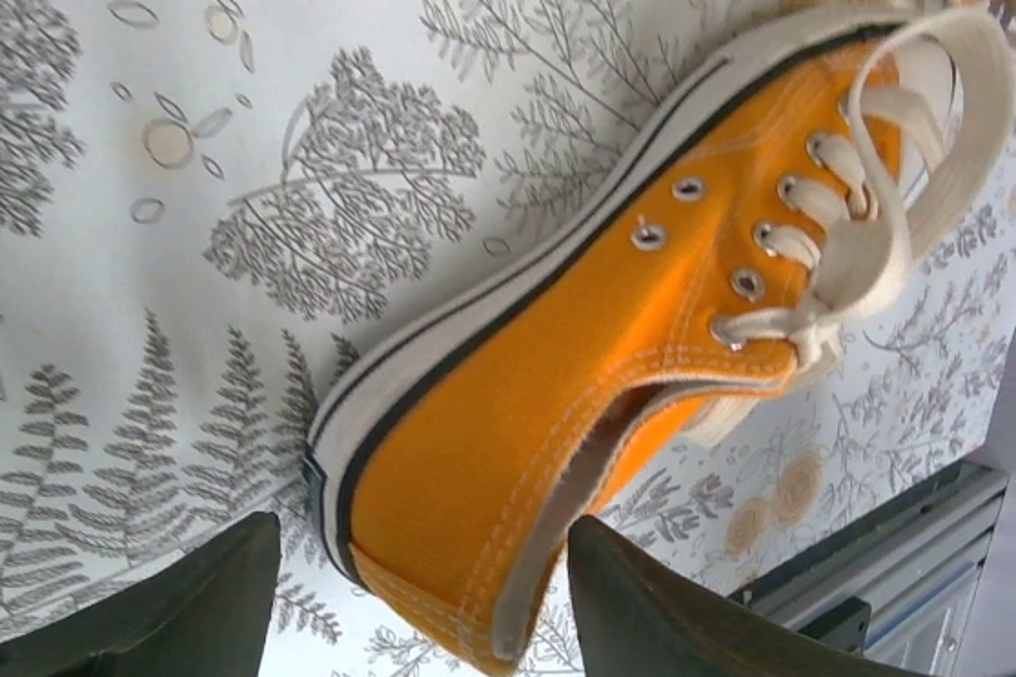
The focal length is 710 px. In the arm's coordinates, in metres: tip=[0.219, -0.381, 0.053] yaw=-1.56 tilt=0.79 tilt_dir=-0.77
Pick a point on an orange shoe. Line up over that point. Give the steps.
Orange shoe: pixel (751, 226)
Going straight down, the gripper lands at: (419, 529)
Gap right in the picture ≈ 0.093 m
Gap up in the picture ≈ 0.060 m
Picture right, in the arm's axes = (cos(yaw), sin(yaw)) = (cos(-1.56), sin(-1.56)) = (0.011, -1.000)
Picture up, in the arm's axes = (-sin(yaw), cos(yaw)) = (1.000, 0.011)
Move = gap right × picture right + gap up × picture up = 0.093 × (0.011, -1.000) + 0.060 × (1.000, 0.011) = (0.061, -0.092) m
Target = tip + move = (0.219, -0.381) + (0.061, -0.092) = (0.280, -0.473) m
Distance to move = √(0.061² + (-0.092)²) = 0.110 m
Lined up already (within 0.02 m)? 0.110 ≥ 0.02, so no
